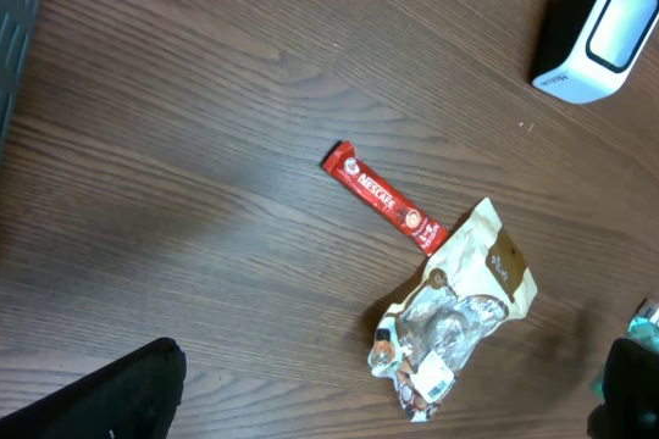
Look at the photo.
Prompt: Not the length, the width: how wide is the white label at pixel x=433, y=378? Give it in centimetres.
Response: 4 cm

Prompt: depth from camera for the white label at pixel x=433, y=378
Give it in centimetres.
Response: 42 cm

